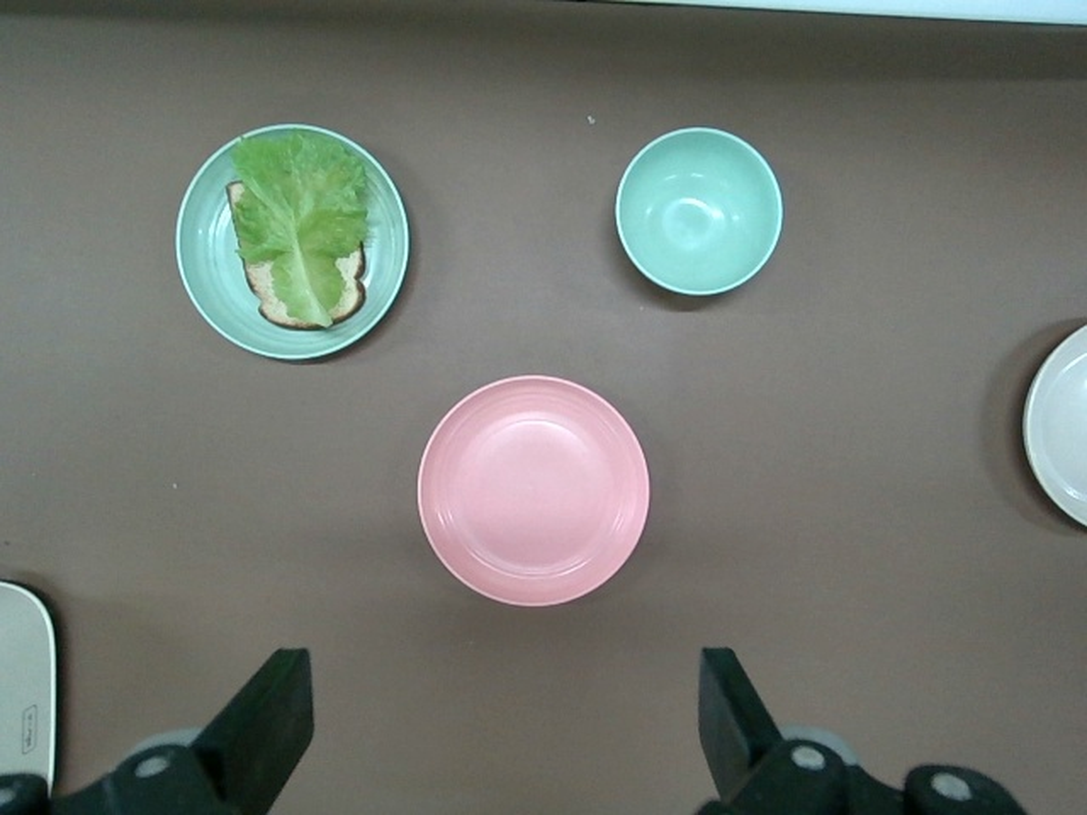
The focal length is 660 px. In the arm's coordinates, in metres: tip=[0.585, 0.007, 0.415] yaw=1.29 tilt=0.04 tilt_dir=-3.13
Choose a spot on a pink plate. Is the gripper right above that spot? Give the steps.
Pink plate: pixel (534, 489)
Where the gripper would land: (543, 460)
Gap right in the picture ~ -0.008 m
Gap up in the picture ~ -0.026 m
Picture right, in the arm's axes = (cos(yaw), sin(yaw)) = (cos(1.29), sin(1.29)) = (0.277, 0.961)
Picture up, in the arm's axes = (-sin(yaw), cos(yaw)) = (-0.961, 0.277)
Move = gap right * picture right + gap up * picture up = -0.008 * (0.277, 0.961) + (-0.026) * (-0.961, 0.277) = (0.023, -0.015) m
Target = tip + move = (0.585, 0.007) + (0.023, -0.015) = (0.608, -0.008) m
Length of the move = sqrt(0.023**2 + (-0.015)**2) = 0.027 m
Lined up (within 0.02 m)? 0.027 >= 0.02, so no
